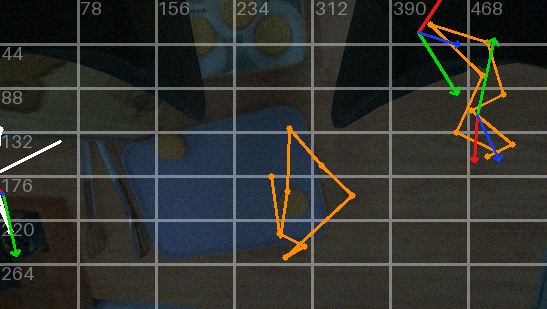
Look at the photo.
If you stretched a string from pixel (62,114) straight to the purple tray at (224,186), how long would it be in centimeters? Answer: Approx. 33.2 centimetres
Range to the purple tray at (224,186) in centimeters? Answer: Approx. 45.4 centimetres
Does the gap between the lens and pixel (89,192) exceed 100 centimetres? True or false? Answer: False
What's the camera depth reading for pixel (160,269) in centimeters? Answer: Approx. 52.5 centimetres
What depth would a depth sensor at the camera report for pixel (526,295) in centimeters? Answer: Approx. 43.7 centimetres
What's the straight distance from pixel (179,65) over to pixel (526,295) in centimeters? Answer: Approx. 61.1 centimetres
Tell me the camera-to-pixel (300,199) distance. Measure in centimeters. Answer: Approx. 43.4 centimetres
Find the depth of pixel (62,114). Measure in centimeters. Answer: Approx. 13.1 centimetres
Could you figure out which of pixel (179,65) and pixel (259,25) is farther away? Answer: Pixel (259,25)
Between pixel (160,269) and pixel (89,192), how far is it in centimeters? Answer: Approx. 19.2 centimetres
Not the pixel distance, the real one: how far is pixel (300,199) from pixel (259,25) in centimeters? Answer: Approx. 25.8 centimetres
